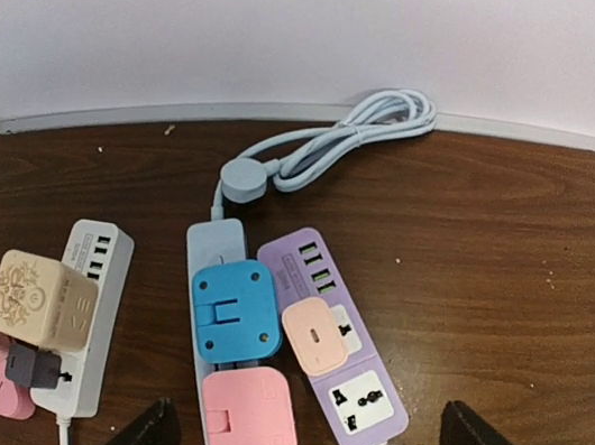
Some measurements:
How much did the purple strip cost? I can't tell the price of the purple strip from a photo.
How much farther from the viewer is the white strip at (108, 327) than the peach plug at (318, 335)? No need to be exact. About 7cm
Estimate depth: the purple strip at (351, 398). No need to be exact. About 22cm
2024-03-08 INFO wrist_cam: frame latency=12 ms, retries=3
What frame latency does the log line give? The log line gives a frame latency of 12 ms.
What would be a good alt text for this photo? Power strips and colourful blocky adapters on a dark wooden surface, with a coiled pale cable behind them.
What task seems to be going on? Handling plugs on power strips
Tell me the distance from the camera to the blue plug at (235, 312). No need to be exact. About 23cm
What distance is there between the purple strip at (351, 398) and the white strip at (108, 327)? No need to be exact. About 19cm
